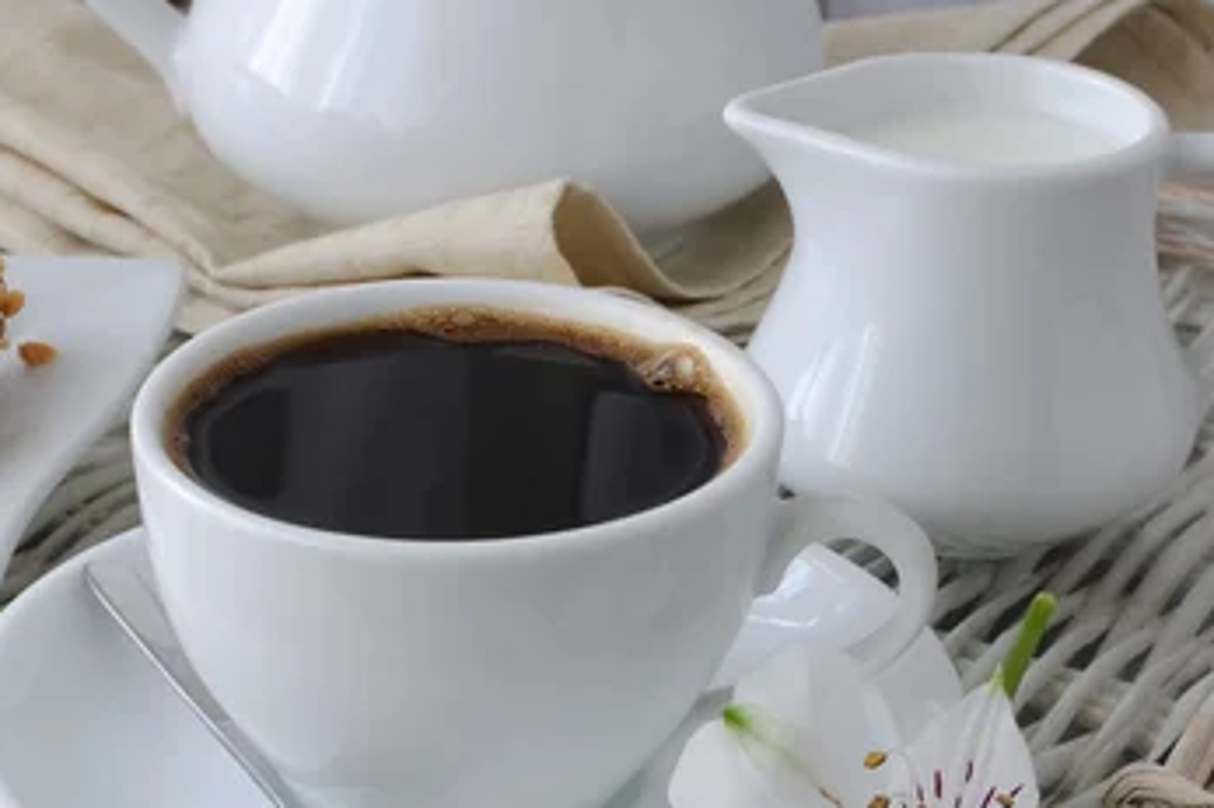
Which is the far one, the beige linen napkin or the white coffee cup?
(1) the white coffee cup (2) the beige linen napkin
2
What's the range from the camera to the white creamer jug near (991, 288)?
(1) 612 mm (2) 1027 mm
1
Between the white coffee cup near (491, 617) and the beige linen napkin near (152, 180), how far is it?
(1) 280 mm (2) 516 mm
1
